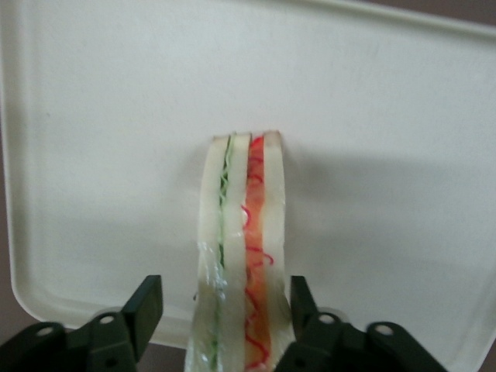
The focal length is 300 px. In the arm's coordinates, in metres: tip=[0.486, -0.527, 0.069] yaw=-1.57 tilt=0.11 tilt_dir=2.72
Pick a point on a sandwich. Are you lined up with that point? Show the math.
Sandwich: pixel (242, 256)
Going straight down, the gripper lands at: (227, 286)
Gap right in the picture: about 0.009 m
Gap up in the picture: about 0.021 m
Picture right, in the arm's axes = (cos(yaw), sin(yaw)) = (cos(-1.57), sin(-1.57)) = (0.001, -1.000)
Picture up, in the arm's axes = (-sin(yaw), cos(yaw)) = (1.000, 0.001)
Move = gap right * picture right + gap up * picture up = 0.009 * (0.001, -1.000) + 0.021 * (1.000, 0.001) = (0.021, -0.009) m
Goal = tip + move = (0.486, -0.527) + (0.021, -0.009) = (0.507, -0.536) m
Length of the move = sqrt(0.021^2 + (-0.009)^2) = 0.023 m
Lined up (within 0.02 m)? 0.023 >= 0.02, so no
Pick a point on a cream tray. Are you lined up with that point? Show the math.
Cream tray: pixel (372, 116)
Going straight down, the gripper lands at: (227, 286)
Gap right in the picture: about 0.091 m
Gap up in the picture: about 0.087 m
Picture right, in the arm's axes = (cos(yaw), sin(yaw)) = (cos(-1.57), sin(-1.57)) = (0.001, -1.000)
Picture up, in the arm's axes = (-sin(yaw), cos(yaw)) = (1.000, 0.001)
Move = gap right * picture right + gap up * picture up = 0.091 * (0.001, -1.000) + 0.087 * (1.000, 0.001) = (0.087, -0.091) m
Goal = tip + move = (0.486, -0.527) + (0.087, -0.091) = (0.573, -0.618) m
Length of the move = sqrt(0.087^2 + (-0.091)^2) = 0.126 m
Lined up (within 0.02 m)? 0.126 >= 0.02, so no
